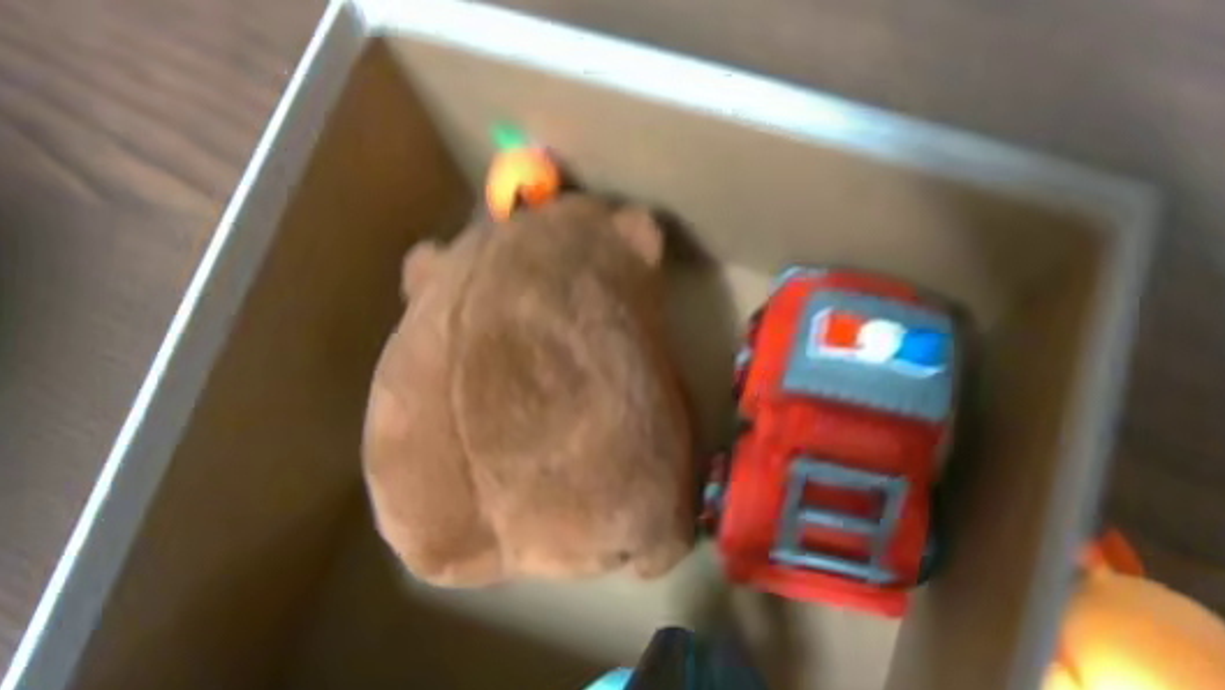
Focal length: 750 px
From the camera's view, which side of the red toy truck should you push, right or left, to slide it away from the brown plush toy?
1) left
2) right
1)
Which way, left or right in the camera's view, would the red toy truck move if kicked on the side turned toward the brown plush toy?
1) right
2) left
1)
